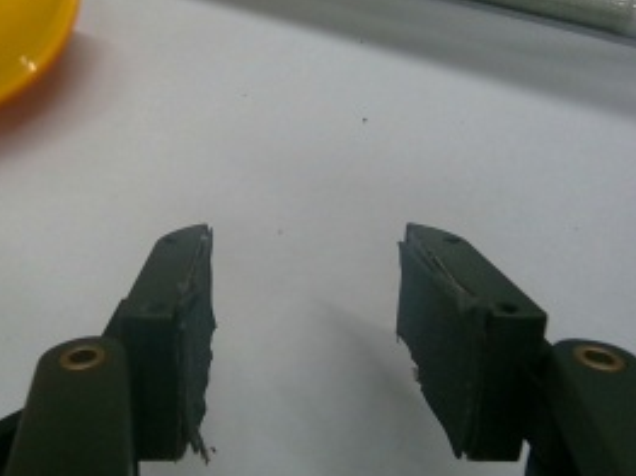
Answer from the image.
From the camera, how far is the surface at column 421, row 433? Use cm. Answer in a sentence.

I'd say 11.5 centimetres.

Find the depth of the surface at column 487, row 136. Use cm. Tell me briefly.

About 16.5 centimetres.

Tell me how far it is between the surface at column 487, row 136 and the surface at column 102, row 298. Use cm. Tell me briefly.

Around 12.1 centimetres, point to point.

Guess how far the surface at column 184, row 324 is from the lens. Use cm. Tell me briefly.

Looks like 7.1 centimetres.

